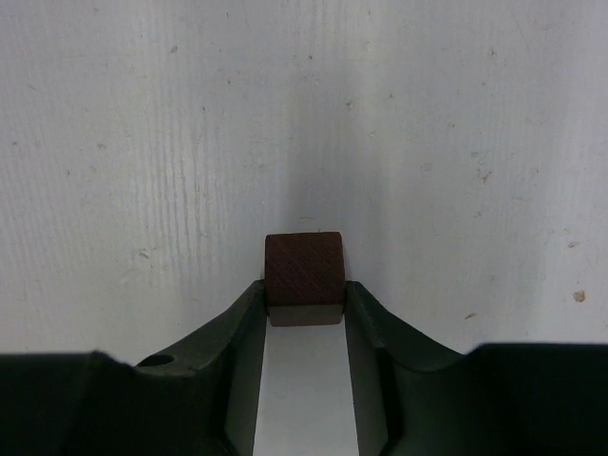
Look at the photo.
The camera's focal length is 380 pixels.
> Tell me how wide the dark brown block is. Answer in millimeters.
Roughly 30 mm.
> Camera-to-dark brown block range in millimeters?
Roughly 138 mm.
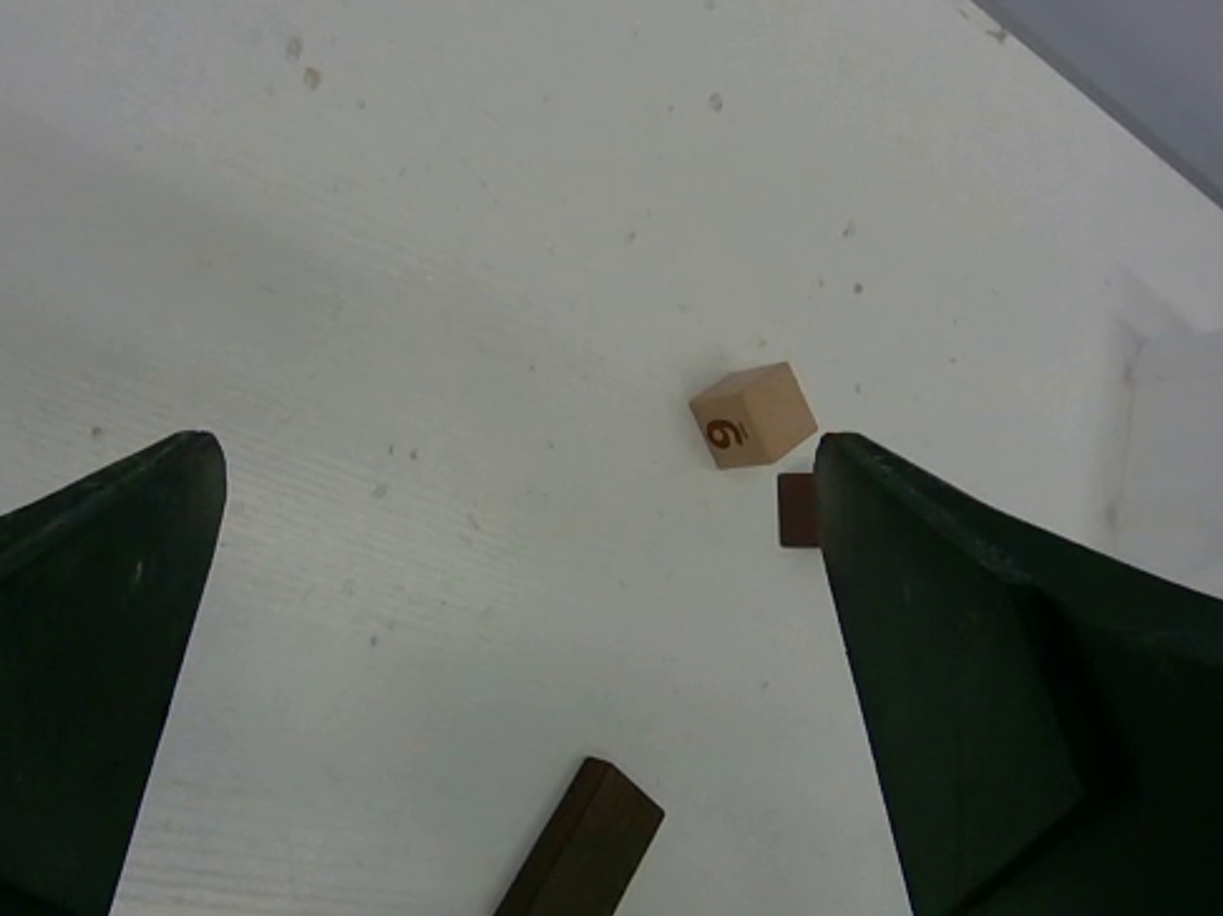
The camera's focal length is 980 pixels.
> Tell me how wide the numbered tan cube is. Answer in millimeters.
Roughly 40 mm.
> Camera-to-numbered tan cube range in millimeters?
Roughly 365 mm.
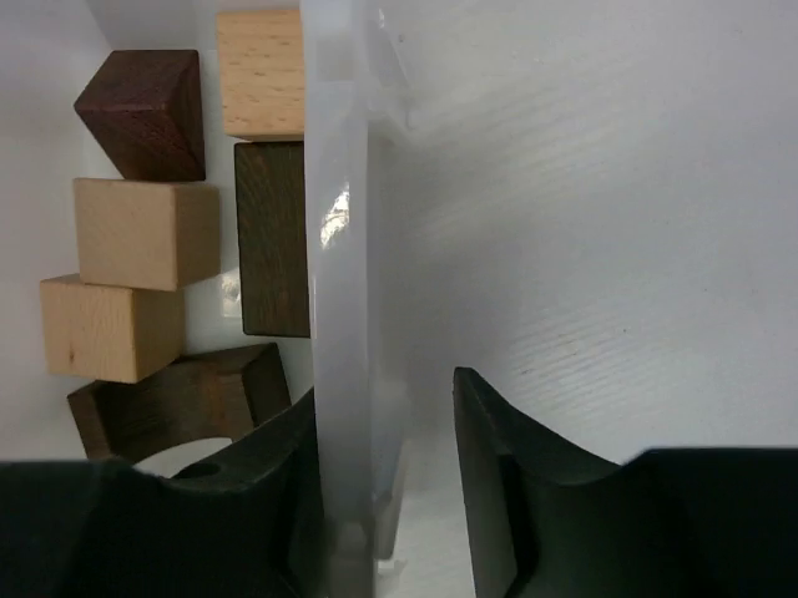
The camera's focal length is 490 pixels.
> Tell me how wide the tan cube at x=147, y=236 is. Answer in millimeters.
Roughly 42 mm.
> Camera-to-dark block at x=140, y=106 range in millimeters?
Roughly 139 mm.
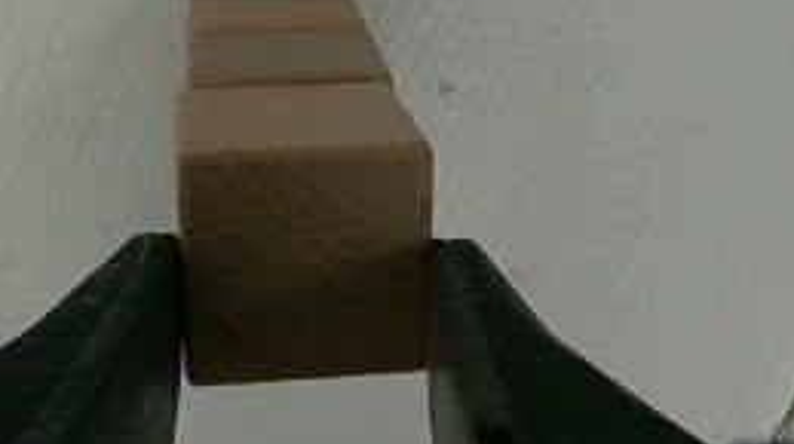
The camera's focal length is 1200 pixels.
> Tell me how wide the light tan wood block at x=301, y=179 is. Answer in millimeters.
Roughly 29 mm.
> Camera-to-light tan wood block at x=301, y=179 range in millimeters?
Roughly 139 mm.
